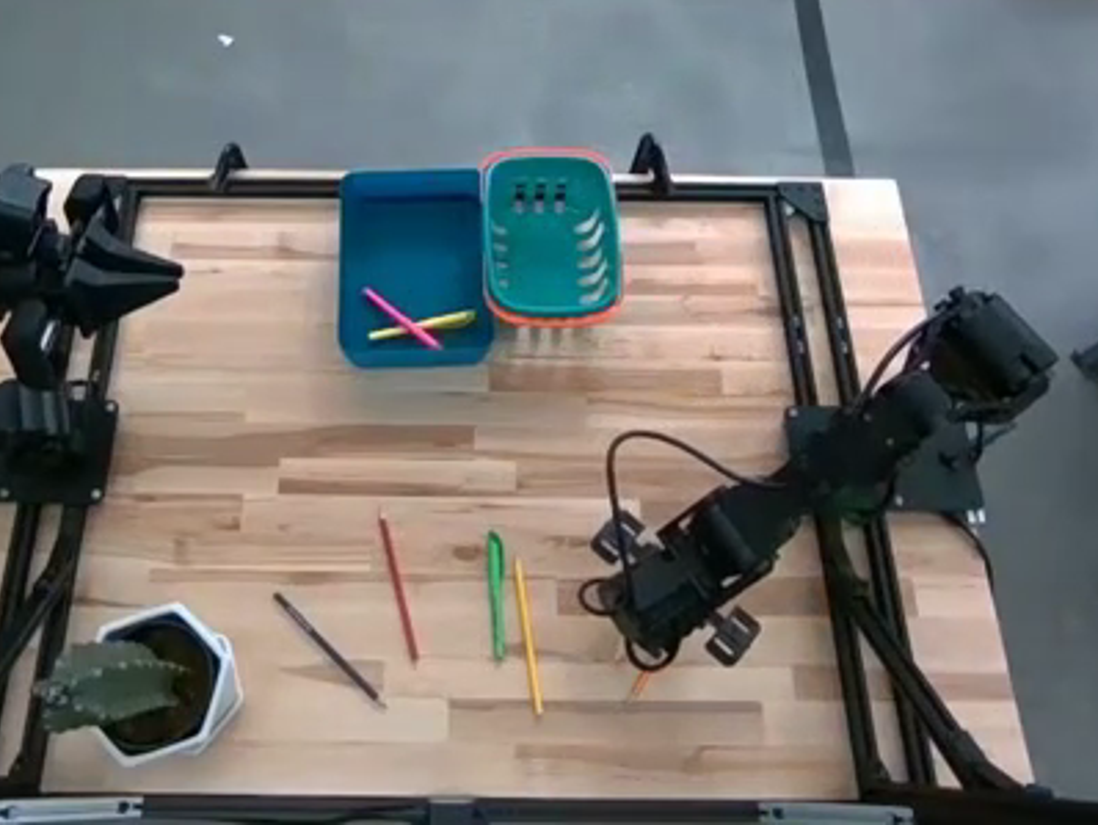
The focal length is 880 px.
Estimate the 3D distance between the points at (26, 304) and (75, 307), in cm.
3.9
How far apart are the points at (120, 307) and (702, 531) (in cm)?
50.7
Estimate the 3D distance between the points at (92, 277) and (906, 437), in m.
0.614
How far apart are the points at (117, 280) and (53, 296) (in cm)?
4.5
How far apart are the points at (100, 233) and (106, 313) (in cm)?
6.2
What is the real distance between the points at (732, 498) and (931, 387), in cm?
17.4
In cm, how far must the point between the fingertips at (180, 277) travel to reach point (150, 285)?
2.5
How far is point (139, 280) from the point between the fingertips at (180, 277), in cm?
3.1
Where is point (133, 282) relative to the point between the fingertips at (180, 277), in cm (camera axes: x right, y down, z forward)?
-2.9, 0.5, -2.1
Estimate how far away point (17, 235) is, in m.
0.608
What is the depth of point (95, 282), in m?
0.639
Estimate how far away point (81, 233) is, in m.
0.690
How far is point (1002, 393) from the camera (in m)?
0.664
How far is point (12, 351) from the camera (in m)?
0.591
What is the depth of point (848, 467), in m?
0.681
